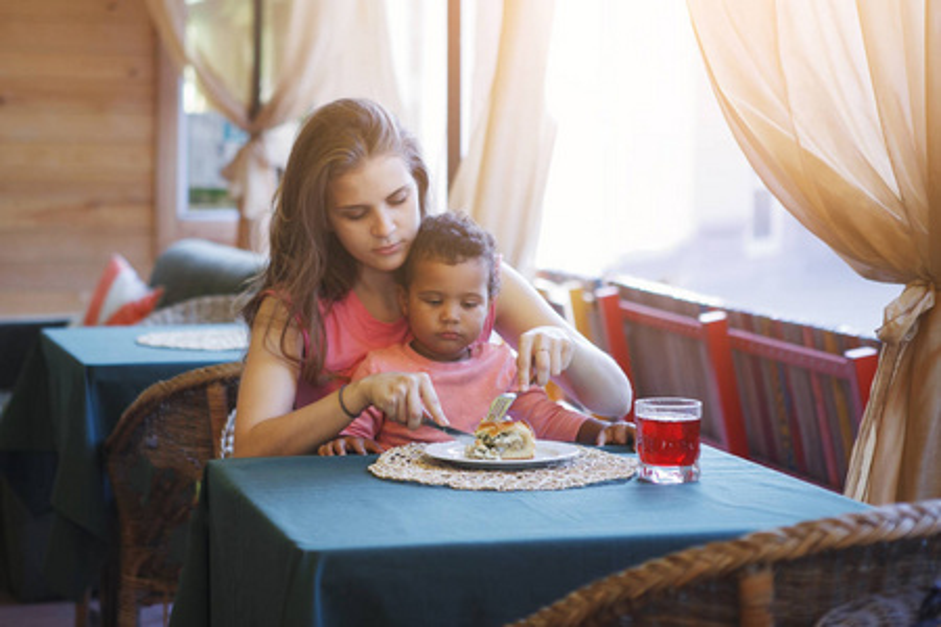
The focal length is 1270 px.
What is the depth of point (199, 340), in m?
3.31
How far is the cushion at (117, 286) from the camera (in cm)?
462.9
